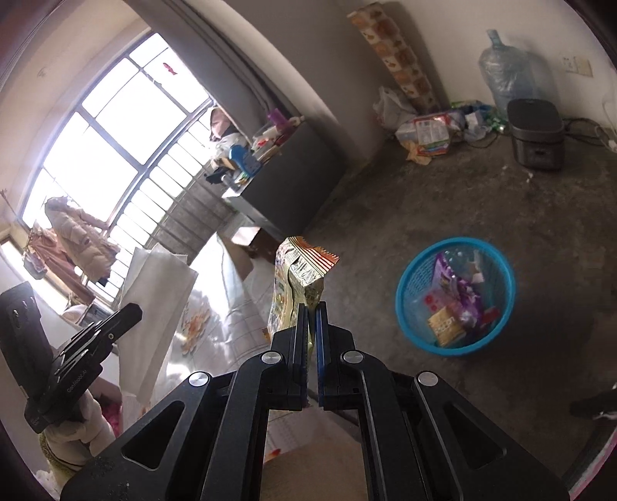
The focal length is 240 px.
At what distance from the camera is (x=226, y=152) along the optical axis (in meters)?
1.42

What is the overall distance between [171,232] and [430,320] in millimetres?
2446

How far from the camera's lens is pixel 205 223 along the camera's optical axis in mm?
2295

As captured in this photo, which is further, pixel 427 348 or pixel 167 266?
pixel 427 348

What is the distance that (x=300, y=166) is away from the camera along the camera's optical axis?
3.833 feet

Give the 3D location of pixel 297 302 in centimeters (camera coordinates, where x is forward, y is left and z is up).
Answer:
(12.5, 0.9, -2.6)

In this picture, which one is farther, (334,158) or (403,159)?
(334,158)

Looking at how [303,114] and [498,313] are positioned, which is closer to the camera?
[498,313]

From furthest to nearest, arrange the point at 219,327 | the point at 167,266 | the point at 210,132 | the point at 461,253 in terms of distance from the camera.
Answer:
1. the point at 210,132
2. the point at 461,253
3. the point at 219,327
4. the point at 167,266

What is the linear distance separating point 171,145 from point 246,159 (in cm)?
147.6

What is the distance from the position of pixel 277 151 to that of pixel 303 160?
158 mm

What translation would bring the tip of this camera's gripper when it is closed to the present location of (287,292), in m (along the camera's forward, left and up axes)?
(0.005, 0.017, 0.014)

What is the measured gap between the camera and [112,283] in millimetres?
1873

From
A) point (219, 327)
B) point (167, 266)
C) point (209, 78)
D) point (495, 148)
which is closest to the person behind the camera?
point (167, 266)

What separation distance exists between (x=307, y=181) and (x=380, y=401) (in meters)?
1.23

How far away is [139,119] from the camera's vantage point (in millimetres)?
1668

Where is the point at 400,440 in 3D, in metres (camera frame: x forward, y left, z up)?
(0.043, -0.021, -0.047)

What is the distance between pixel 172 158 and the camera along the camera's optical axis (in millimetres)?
1881

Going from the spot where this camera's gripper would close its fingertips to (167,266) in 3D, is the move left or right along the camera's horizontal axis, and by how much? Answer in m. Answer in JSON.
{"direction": "left", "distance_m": 0.139}

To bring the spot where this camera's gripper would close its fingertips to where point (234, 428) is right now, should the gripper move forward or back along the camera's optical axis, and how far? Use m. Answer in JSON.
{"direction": "back", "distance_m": 0.082}

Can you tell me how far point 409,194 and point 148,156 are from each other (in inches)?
97.01

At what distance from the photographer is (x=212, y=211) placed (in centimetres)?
229.0

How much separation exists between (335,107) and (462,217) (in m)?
0.85

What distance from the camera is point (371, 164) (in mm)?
1232

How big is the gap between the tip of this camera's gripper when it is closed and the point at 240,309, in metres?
0.26

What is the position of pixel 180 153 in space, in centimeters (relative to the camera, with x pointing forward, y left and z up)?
(190.3, 132.4, 98.2)

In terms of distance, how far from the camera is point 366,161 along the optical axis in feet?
4.20
